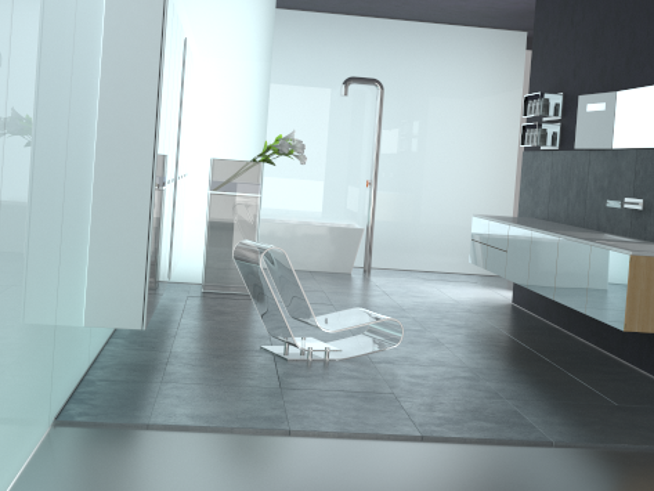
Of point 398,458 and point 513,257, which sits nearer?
point 398,458

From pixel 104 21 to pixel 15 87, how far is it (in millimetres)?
3067

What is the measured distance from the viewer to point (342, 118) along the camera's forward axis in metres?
18.4

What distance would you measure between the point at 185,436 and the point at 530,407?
100 inches

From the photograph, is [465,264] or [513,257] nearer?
[513,257]

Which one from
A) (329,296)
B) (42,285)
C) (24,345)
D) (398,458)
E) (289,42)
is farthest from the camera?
(289,42)

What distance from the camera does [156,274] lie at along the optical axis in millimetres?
8976

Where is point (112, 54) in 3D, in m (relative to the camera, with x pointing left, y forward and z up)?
(1.37, 7.95, 1.23)

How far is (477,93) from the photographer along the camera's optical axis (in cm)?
1853

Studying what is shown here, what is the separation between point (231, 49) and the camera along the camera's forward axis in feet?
47.3

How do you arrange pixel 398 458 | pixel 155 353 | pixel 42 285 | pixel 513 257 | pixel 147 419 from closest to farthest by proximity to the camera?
1. pixel 42 285
2. pixel 398 458
3. pixel 147 419
4. pixel 155 353
5. pixel 513 257

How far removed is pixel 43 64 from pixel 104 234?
2518mm

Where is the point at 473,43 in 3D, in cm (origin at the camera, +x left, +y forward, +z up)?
(-223, 1847, 307)

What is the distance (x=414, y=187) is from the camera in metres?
18.6

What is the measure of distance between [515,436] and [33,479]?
287cm

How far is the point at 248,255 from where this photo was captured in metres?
9.54

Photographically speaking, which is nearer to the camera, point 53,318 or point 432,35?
point 53,318

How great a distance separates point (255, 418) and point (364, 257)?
1065 centimetres

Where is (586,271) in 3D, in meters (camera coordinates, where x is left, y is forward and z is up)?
(-2.00, 9.34, -0.20)

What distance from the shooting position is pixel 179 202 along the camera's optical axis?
12.1m

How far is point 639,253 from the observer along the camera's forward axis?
8.36 metres

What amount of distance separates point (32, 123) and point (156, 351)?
4237 mm

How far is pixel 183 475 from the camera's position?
5993 mm
